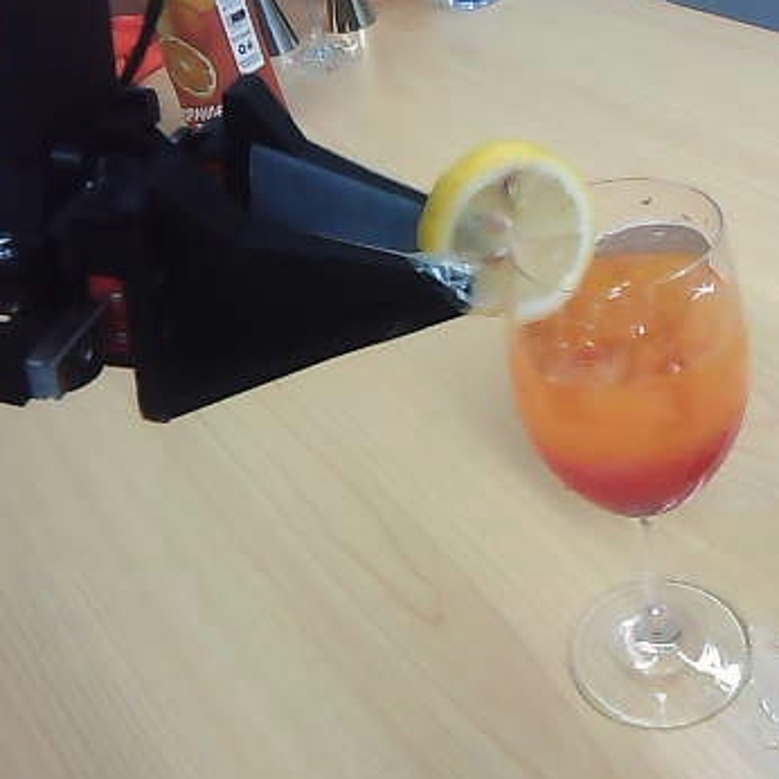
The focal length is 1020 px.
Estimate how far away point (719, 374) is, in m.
0.301
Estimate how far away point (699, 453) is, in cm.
30.7
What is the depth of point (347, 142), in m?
0.853
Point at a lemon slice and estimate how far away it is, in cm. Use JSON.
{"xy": [509, 210], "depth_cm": 26.9}
